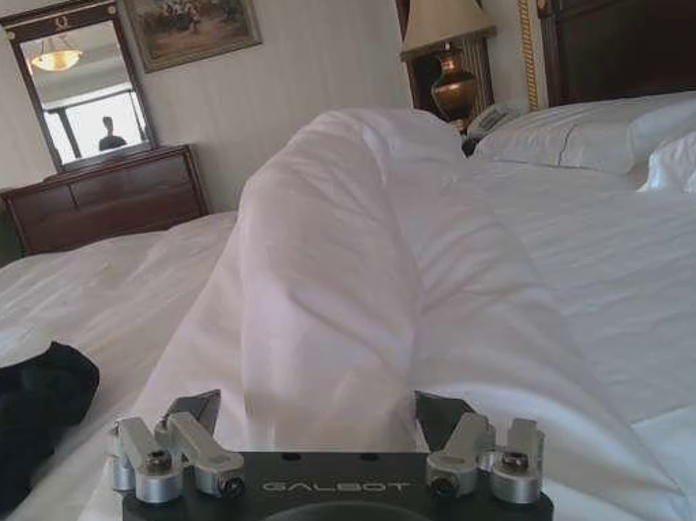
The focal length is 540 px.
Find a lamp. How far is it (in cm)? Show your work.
Pixel: (55, 59)
Endpoints: (41, 47), (73, 65)
Apparent span = sqrt((73 - 41)^2 + (65 - 47)^2) = 37 px
Physical span: about 21.4 cm
Distance from the camera = focal length * physical span / apparent span = 540 * 21.4 / 37 = 312.3 cm
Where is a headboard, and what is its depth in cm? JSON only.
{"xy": [635, 25], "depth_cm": 155.5}
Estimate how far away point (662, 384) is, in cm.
44.5
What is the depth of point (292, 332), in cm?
22.3
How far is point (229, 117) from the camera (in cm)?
356.7
